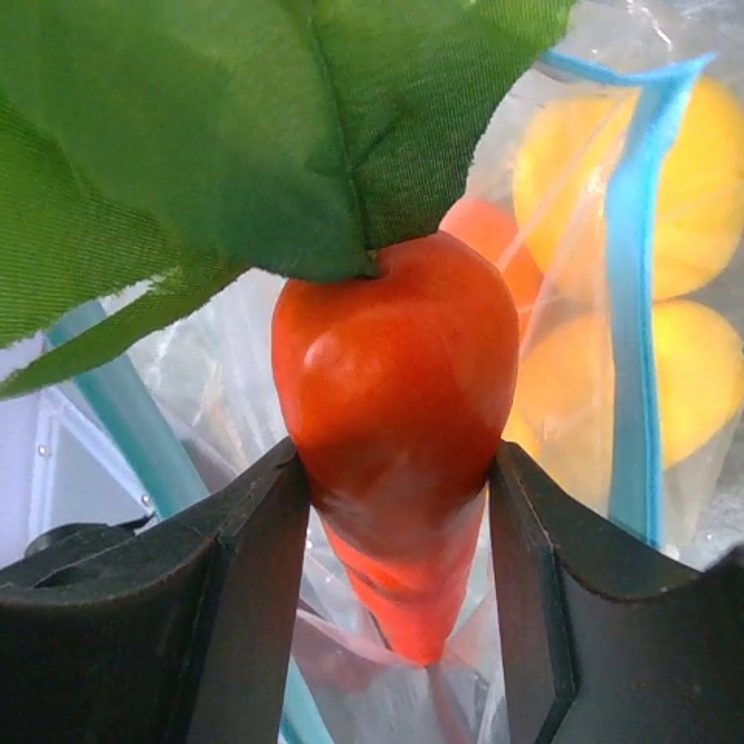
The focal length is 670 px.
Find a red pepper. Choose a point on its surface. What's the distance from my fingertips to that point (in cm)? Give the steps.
Where the fingertips would meet: at (404, 453), depth ≈ 14.9 cm
Red pepper: at (397, 341), depth ≈ 10.6 cm
Forward = object depth − fingertip depth = 10.6 − 14.9 = -4.3 cm
Right of the fingertips ≈ 0.1 cm
Down from the fingertips ≈ -2.3 cm
Straight-line distance = √(forward² + right² + down²) = √((-4.3)² + 0.1² + (-2.3)²) = 4.9 cm
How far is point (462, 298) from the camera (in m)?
0.110
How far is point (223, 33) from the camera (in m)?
0.078
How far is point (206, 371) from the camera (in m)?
0.444
